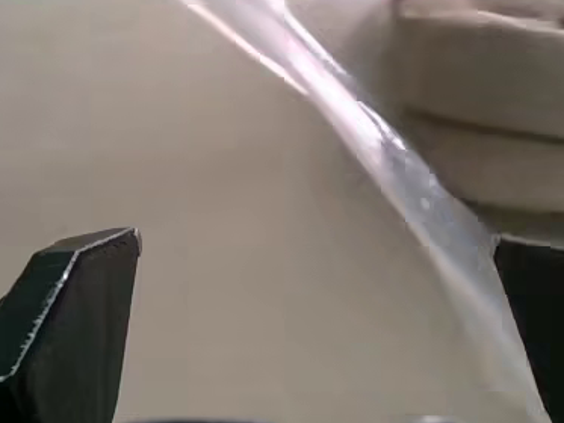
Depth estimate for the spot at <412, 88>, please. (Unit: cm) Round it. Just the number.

23

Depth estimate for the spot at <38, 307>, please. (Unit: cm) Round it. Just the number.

7

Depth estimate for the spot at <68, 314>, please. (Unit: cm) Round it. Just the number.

7

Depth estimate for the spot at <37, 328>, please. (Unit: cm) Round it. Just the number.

6

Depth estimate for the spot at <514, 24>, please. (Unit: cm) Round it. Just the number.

21

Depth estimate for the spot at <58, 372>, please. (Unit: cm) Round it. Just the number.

7

